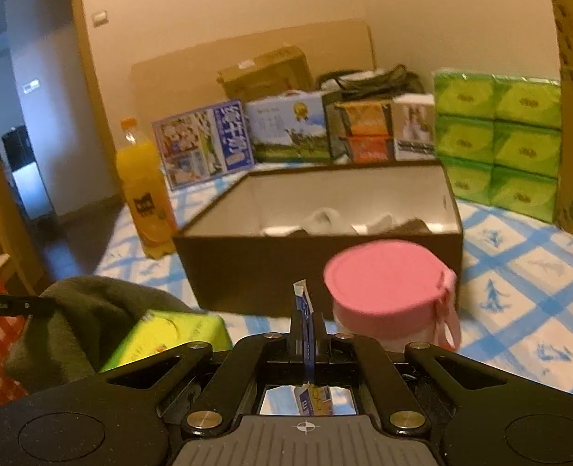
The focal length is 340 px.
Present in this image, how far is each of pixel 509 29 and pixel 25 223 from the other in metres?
3.730

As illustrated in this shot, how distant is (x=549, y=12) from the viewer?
67.1 centimetres

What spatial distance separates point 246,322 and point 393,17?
1.728 metres

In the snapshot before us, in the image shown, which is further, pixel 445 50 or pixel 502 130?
pixel 445 50

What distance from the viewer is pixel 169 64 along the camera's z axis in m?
1.564

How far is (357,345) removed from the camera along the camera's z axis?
0.093 m

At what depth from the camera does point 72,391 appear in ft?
0.191

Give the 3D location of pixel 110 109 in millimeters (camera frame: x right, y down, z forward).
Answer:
(-966, -666, 1623)

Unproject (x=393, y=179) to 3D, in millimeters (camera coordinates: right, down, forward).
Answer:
(173, -87, 538)

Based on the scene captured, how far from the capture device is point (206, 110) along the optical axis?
3.220 feet

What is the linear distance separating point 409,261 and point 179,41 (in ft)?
5.906

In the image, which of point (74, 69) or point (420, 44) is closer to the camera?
point (420, 44)

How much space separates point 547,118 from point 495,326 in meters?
0.364

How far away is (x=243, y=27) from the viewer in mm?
1621

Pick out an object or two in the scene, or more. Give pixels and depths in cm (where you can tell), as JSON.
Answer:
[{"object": "thin blue packet", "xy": [305, 315]}, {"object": "open doorway", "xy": [24, 102], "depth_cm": 226.3}, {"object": "pink-lidded jar", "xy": [387, 287], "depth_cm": 23.4}]

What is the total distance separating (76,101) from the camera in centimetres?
238.9

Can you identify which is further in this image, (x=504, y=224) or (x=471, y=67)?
(x=471, y=67)

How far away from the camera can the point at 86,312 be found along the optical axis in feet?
1.061
